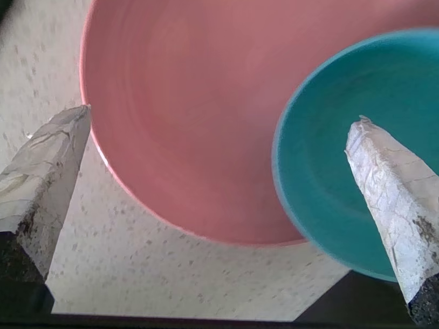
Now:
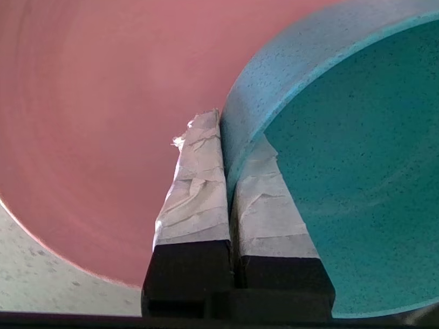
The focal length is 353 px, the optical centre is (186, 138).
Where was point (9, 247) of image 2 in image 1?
[101, 206]
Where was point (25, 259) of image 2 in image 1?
[112, 217]
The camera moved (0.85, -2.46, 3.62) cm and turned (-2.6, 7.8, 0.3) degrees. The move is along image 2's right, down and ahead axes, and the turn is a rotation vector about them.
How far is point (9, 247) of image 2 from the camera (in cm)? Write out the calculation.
In image 1: (101, 206)
Lens distortion: small
Without the rotation = (101, 206) rotated by (2.6, -7.8, -0.3) degrees = (49, 193)
Shift in y = 193 - 247 = -54 px
Pixels from centre = 193 - 138 = 55 px
Depth = (focal length * move down - pixels from centre * move ahead) / shift = (353 * (-2.46) - 55 * 3.62) / (-54) = (-868.38 - 199.1) / (-54) = -1067.48 / (-54) = 19.8 cm
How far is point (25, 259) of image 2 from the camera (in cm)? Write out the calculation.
In image 1: (112, 217)
Lens distortion: small
Without the rotation = (112, 217) rotated by (2.6, -7.8, -0.3) degrees = (61, 204)
Shift in y = 204 - 259 = -55 px
Pixels from centre = 204 - 138 = 66 px
Depth = (focal length * move down - pixels from centre * move ahead) / shift = (353 * (-2.46) - 66 * 3.62) / (-55) = (-868.38 - 238.92) / (-55) = -1107.3 / (-55) = 20.1 cm
